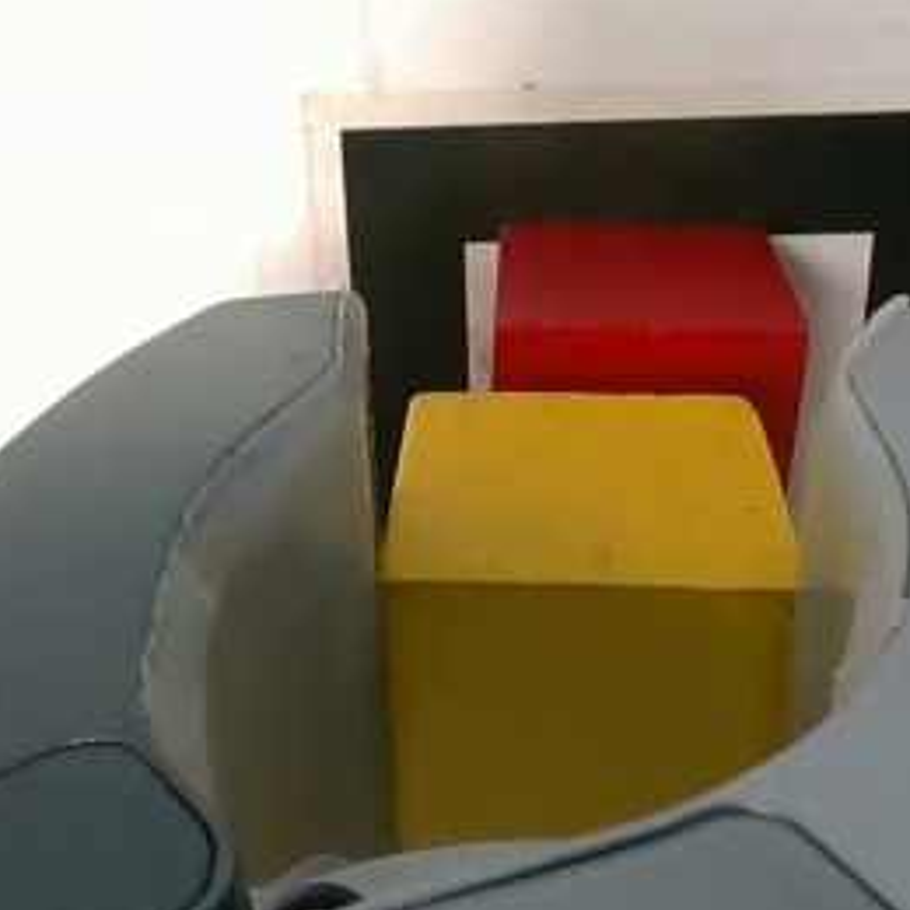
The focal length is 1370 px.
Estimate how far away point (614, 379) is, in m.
0.174
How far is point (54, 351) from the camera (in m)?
0.226
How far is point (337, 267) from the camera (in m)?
0.214
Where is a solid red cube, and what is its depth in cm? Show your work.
Pixel: (610, 309)
Opposite edges: (493, 339), (808, 357)
Span in the image = sqrt((808 - 493)^2 + (357 - 339)^2) = 316 px
Physical span ≈ 4.0 cm
Distance = focal length * physical span / span in the image = 1370 * 4.0 / 316 = 17.3 cm
